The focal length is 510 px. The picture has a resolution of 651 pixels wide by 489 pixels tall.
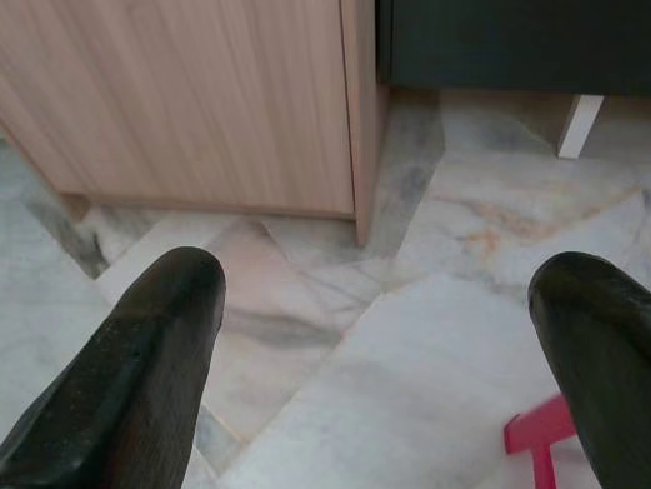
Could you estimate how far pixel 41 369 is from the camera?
2.693ft

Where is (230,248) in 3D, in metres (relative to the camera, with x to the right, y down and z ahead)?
(-0.176, 0.007, 0.929)

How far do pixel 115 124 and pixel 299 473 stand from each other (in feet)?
1.877

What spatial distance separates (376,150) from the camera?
910 mm

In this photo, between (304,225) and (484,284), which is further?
(304,225)

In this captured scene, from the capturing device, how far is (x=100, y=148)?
0.811 m

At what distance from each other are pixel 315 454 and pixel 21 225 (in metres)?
0.737

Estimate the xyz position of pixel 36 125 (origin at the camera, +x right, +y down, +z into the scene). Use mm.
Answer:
(-448, -184, 795)

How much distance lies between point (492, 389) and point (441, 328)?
0.122 metres

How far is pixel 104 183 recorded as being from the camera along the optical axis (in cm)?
88.5

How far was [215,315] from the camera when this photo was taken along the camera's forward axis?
103 millimetres

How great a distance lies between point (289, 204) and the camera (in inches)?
33.06

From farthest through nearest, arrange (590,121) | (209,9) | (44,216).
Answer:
1. (44,216)
2. (590,121)
3. (209,9)

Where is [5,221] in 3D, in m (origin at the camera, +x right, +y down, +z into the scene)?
(-0.636, -0.044, 1.013)

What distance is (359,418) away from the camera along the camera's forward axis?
0.726 m

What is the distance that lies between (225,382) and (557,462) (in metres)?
0.493

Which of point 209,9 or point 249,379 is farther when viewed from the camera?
point 249,379

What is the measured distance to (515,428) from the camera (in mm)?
659

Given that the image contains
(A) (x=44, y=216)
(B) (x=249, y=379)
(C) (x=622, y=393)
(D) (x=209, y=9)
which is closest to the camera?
(C) (x=622, y=393)

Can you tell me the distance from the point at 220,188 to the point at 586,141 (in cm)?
73.9

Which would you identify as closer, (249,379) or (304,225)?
(249,379)

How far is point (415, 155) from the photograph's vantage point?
3.379ft

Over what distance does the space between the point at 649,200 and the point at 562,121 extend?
248mm
